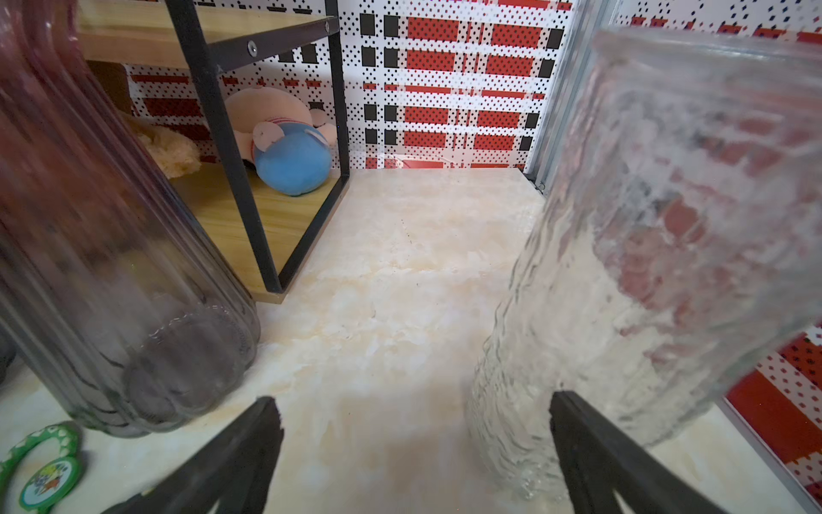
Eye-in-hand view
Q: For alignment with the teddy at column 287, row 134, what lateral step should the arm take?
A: left by 5.5 inches
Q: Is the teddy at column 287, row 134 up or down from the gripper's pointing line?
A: up
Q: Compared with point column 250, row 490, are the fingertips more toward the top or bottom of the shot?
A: top
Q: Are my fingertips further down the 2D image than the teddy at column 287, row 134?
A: yes
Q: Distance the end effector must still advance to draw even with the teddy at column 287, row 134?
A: 10.5 inches
